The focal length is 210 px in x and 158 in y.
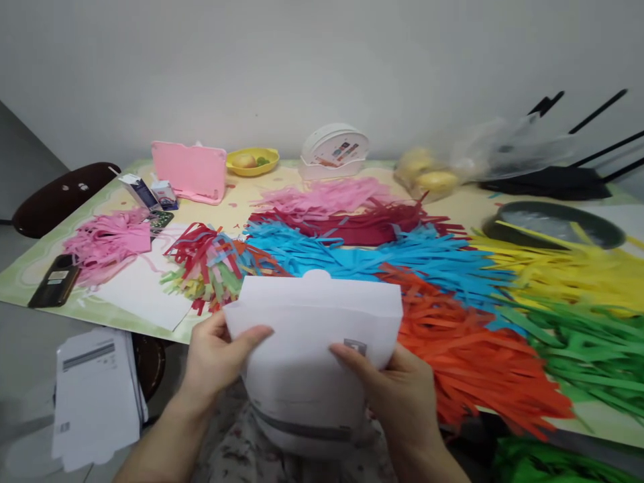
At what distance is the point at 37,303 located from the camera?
0.242m

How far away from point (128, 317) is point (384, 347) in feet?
1.317

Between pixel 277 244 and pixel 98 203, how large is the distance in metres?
0.627

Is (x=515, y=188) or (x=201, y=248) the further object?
(x=515, y=188)

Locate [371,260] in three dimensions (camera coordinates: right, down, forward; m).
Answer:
(0.085, 0.048, 0.493)

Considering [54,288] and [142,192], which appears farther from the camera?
[142,192]

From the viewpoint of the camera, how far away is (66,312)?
0.260 metres

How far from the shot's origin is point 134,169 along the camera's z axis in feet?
2.084

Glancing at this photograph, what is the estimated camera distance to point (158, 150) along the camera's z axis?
1.578ft

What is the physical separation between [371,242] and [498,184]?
0.427 metres

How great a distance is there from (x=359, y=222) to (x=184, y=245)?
1.371 ft

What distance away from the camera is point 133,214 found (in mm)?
446

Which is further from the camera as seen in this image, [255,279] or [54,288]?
[54,288]

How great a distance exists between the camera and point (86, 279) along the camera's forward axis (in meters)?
0.307

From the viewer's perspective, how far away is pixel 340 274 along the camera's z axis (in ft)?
1.590

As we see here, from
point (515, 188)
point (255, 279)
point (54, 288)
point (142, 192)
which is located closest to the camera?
point (255, 279)

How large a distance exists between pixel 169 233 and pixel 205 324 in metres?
0.392

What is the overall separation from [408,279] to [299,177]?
1.625 feet

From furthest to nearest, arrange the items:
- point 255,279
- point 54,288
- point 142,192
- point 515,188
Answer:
point 515,188 → point 142,192 → point 54,288 → point 255,279

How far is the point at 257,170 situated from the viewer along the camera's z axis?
0.681m

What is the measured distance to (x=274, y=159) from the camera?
2.375 feet

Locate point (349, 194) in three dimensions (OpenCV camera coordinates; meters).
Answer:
(0.062, -0.167, 0.661)

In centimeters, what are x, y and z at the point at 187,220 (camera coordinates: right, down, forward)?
(-35.5, -8.3, 51.0)
